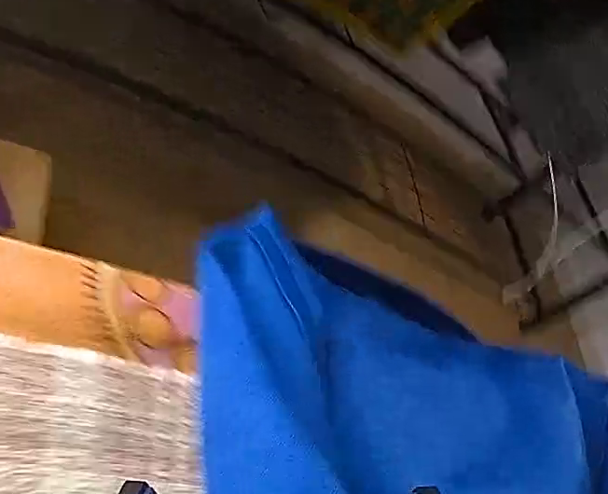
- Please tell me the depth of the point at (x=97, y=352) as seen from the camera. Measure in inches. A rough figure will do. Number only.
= 5
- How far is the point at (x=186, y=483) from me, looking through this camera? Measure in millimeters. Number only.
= 126
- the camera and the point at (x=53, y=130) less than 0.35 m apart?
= No.
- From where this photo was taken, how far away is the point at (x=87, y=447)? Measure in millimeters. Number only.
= 115
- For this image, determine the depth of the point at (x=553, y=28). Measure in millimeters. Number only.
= 591
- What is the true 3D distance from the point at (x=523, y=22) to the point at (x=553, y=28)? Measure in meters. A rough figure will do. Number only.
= 0.04
